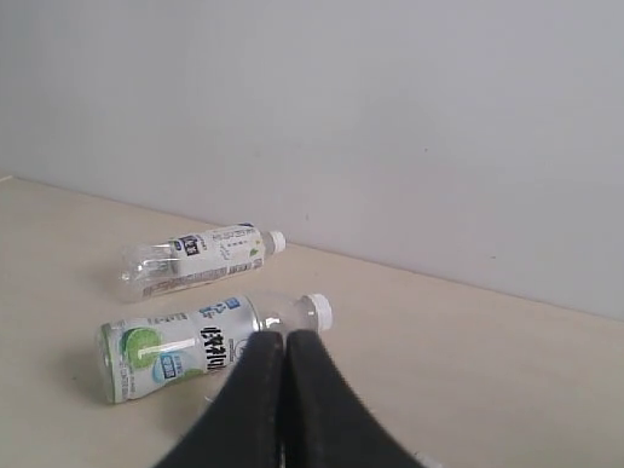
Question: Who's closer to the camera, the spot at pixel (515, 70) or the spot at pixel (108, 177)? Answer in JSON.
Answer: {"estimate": "spot at pixel (515, 70)"}

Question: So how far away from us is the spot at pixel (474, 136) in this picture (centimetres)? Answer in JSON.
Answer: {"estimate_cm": 66.6}

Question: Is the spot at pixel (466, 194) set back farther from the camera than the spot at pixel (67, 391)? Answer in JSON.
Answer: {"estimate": true}

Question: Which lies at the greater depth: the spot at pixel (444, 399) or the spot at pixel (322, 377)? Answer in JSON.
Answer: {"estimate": "spot at pixel (444, 399)"}

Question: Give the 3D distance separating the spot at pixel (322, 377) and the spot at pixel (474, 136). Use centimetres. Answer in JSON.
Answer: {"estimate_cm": 61.1}

